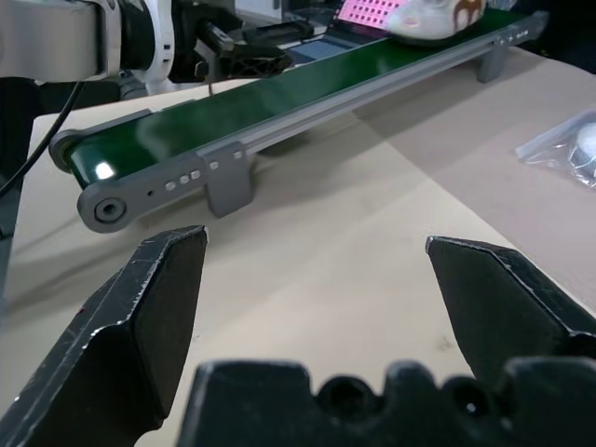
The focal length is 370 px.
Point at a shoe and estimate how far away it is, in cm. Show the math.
Pixel: (423, 20)
Endpoints: (386, 21), (476, 21)
Apparent size = 476 - 386 = 90 px
True size ~ 11.9 cm
Depth = focal length * true size / apparent size = 370 * 11.9 / 90 = 48.9 cm
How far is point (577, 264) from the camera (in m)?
0.29
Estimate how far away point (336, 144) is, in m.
0.43
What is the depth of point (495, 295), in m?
0.07
